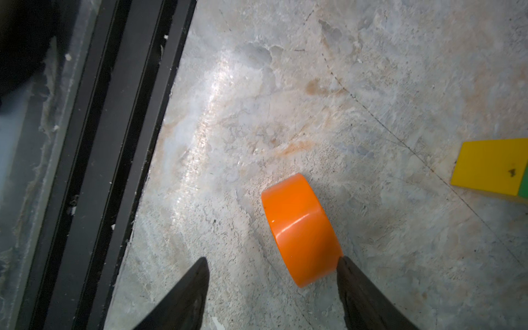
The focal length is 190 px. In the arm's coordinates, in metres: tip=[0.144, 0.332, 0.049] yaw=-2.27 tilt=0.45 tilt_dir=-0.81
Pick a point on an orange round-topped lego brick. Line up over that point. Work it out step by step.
Orange round-topped lego brick: at (300, 228)
Going straight down, the gripper lands at: (266, 234)
Error right in the image ≈ 0.018 m
Error up in the image ≈ 0.014 m
Image right, in the arm's axes = (cos(yaw), sin(yaw)) = (cos(-2.27), sin(-2.27)) = (-0.644, -0.765)
Image up, in the arm's axes = (-sin(yaw), cos(yaw)) = (0.765, -0.644)
Move = error right × image right + error up × image up = 0.018 × (-0.644, -0.765) + 0.014 × (0.765, -0.644) = (-0.001, -0.023) m
New position = tip + move = (0.144, 0.332) + (-0.001, -0.023) = (0.143, 0.309) m
Distance to move = √((-0.001)² + (-0.023)²) = 0.023 m
Already lined up (within 0.02 m)? 0.023 ≥ 0.02, so no
